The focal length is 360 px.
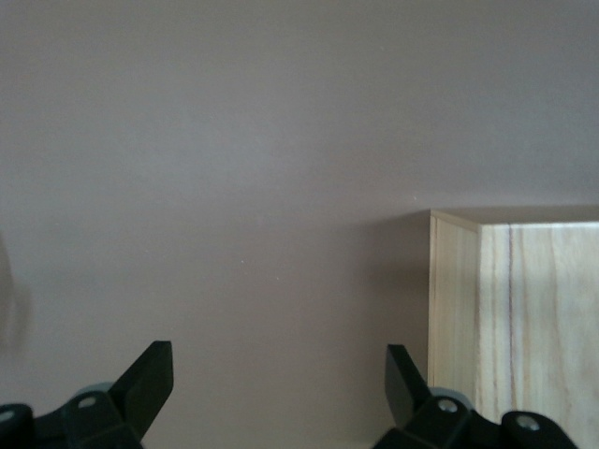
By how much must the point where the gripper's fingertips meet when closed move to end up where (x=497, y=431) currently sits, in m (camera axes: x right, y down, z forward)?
(0.065, -0.005, -0.063)

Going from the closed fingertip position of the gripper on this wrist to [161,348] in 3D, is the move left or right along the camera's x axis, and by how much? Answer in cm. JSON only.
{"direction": "left", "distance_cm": 4.9}

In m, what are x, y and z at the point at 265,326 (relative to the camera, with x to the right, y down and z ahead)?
(-0.064, 0.170, 0.628)

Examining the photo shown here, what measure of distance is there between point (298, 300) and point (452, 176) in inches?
12.65

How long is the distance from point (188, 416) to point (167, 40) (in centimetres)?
65.8

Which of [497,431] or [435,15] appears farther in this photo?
[435,15]

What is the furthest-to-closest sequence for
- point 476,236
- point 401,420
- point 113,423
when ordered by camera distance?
point 476,236, point 401,420, point 113,423

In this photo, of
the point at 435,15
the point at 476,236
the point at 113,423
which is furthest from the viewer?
the point at 435,15

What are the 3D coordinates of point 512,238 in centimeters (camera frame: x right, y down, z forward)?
(21.4, 1.0, 36.7)

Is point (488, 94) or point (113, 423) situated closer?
point (113, 423)

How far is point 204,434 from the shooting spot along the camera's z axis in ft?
2.17

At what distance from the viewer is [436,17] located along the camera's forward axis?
54.4 cm

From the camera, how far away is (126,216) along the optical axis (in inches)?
24.80

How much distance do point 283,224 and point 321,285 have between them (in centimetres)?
12.2

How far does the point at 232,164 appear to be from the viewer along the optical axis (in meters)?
0.60

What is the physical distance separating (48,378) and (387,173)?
72.9cm

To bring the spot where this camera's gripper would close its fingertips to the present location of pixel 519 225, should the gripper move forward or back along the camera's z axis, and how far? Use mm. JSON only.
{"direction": "forward", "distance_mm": 204}

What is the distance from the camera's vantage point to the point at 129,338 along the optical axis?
0.66 meters

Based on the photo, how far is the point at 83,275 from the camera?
65.1 centimetres

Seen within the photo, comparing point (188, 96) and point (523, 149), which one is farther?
point (188, 96)

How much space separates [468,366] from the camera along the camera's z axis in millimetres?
414

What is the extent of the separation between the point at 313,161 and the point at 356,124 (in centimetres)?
8.9

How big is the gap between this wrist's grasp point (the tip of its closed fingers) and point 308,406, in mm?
535

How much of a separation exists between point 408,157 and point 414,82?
11.4 centimetres

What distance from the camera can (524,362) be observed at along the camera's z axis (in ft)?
1.24

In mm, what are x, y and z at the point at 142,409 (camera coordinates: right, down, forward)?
(-55, 62, 124)

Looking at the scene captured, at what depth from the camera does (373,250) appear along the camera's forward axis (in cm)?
59.4
